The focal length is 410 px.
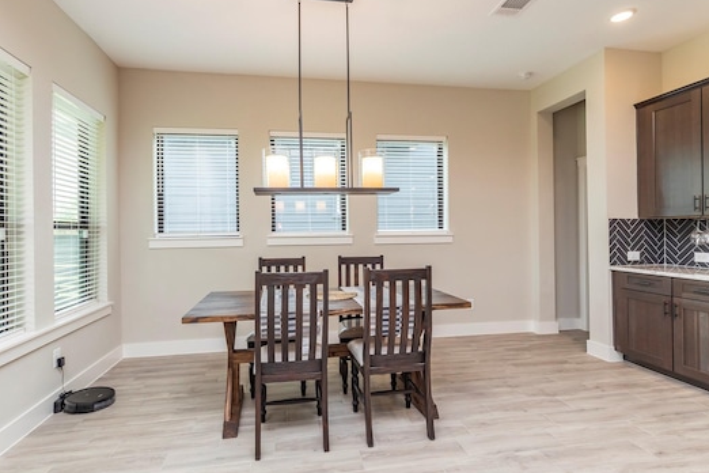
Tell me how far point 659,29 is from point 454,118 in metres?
1.99

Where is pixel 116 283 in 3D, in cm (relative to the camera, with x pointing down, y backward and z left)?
(46, -399, 237)

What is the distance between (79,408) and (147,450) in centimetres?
84

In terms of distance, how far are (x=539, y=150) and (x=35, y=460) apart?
17.3 ft

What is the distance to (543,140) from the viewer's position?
192 inches

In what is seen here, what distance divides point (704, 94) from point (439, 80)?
236cm

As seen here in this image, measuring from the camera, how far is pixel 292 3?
9.63ft

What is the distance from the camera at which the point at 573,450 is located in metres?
2.38

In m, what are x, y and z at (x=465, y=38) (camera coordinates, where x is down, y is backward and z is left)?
(-1.76, -3.59, -0.98)

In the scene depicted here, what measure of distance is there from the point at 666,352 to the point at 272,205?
3822mm

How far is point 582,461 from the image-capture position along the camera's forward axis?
89.3 inches

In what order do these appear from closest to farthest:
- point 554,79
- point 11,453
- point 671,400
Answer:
1. point 11,453
2. point 671,400
3. point 554,79

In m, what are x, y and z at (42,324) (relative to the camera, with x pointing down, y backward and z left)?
(0.58, -2.69, 2.09)

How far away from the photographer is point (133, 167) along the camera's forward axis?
4111mm

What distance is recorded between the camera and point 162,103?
4.15 meters

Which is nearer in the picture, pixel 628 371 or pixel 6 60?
pixel 6 60

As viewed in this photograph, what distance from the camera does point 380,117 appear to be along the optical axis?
15.2 feet

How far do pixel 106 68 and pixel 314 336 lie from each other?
3322 millimetres

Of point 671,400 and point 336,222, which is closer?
point 671,400

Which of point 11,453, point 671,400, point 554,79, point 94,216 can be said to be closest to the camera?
point 11,453

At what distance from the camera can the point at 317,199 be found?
451cm

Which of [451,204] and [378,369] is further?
[451,204]

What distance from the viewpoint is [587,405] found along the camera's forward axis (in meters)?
2.96
